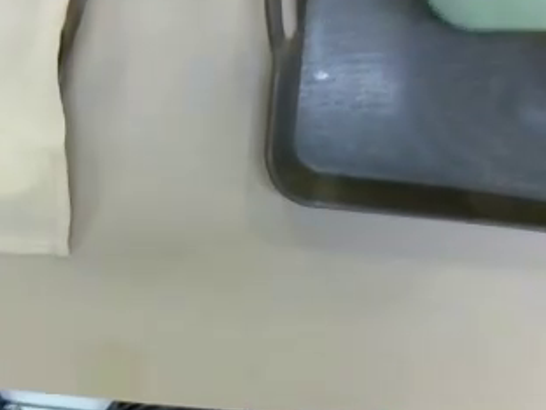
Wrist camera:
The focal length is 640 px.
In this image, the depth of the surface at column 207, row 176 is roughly 0.415 meters.
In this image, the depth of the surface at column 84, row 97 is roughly 0.395 meters.
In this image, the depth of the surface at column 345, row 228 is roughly 0.432 meters.
